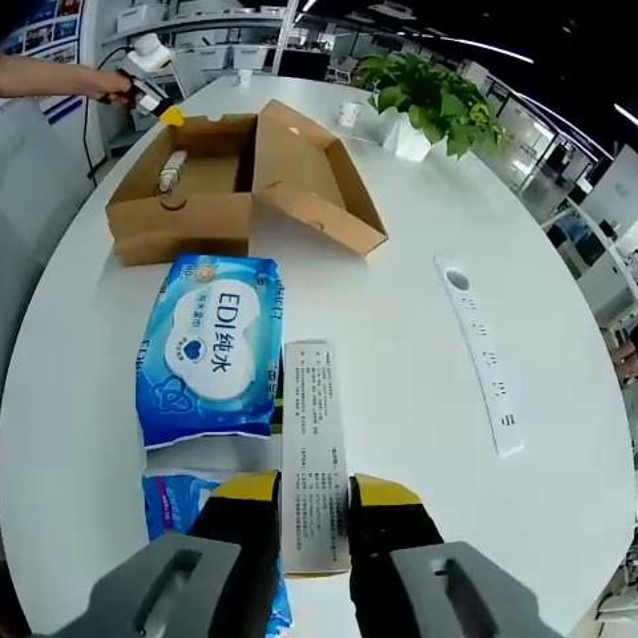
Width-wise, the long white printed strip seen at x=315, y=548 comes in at 1 inch.
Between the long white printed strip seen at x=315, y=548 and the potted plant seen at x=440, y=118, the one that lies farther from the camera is the potted plant.
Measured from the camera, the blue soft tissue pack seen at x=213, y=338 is 8 inches away.
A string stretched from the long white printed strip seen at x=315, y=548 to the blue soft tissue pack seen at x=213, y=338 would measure 7 inches.
